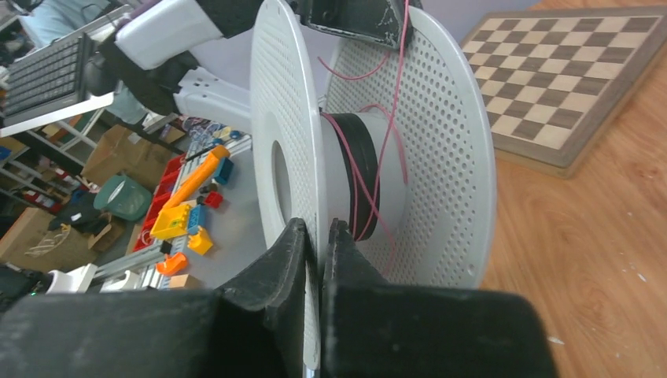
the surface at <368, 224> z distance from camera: 18.7 cm
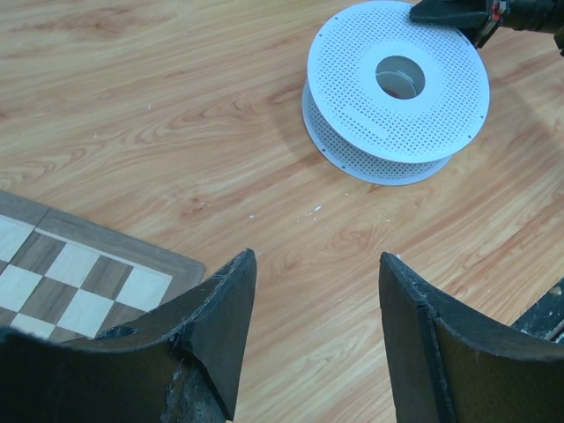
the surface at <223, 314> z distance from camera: 9.7 cm
